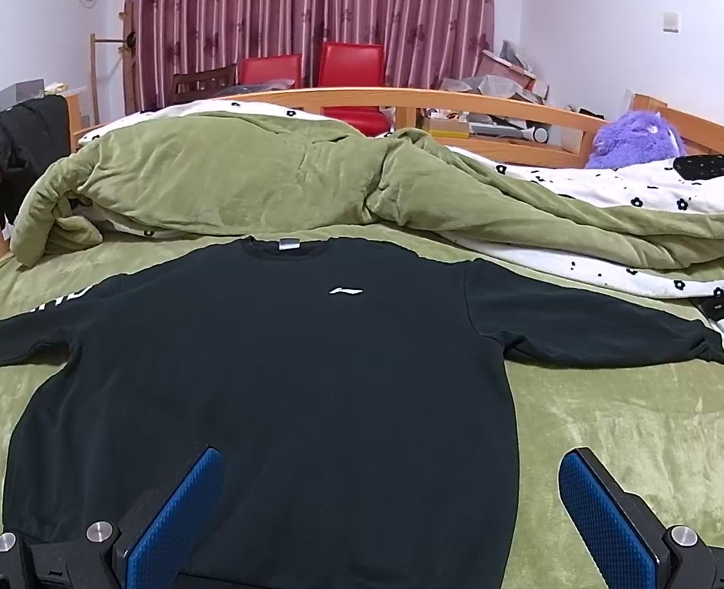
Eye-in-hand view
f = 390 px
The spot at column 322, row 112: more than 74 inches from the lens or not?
no
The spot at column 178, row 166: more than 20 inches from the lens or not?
yes
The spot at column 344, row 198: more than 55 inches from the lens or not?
no
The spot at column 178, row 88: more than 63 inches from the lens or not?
yes
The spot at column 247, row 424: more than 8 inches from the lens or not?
yes
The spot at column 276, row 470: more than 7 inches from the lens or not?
yes
